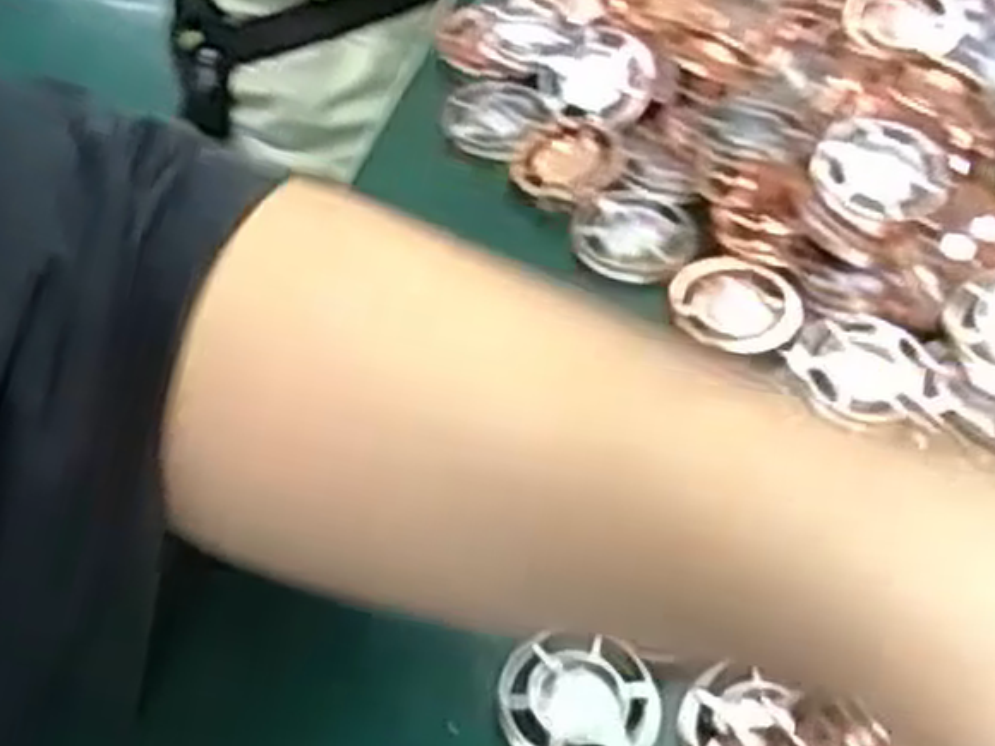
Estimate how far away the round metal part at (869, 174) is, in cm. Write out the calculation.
Edge pixels: (808, 174), (947, 174)
Physical span ≈ 4.5 cm
Span in the image = 947 − 808 = 139 px
Focal length ≈ 1370 px
Depth = focal length × physical span / span in the image = 1370 × 4.5 / 139 = 44.4 cm
